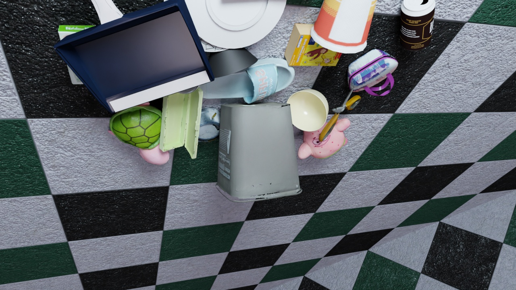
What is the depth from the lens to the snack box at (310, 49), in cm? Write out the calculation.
Edge pixels: (284, 53), (341, 53)
Physical size across the view ≈ 13.5 cm
Size in the image = 341 − 284 = 57 px
Focal length ≈ 370 px
Distance = focal length × physical size / size in the image = 370 × 13.5 / 57 = 87.6 cm
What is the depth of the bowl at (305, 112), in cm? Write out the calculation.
Edge pixels: (307, 89), (307, 131)
Physical size across the view ≈ 11.7 cm
Size in the image = 131 − 89 = 42 px
Distance = focal length × physical size / size in the image = 370 × 11.7 / 42 = 103.1 cm
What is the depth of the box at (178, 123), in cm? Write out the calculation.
Edge pixels: (198, 87), (191, 158)
Physical size across the view ≈ 17.0 cm
Size in the image = √((198 − 191)² + (158 − 87)²) = 71 px
Distance = focal length × physical size / size in the image = 370 × 17.0 / 71 = 88.6 cm
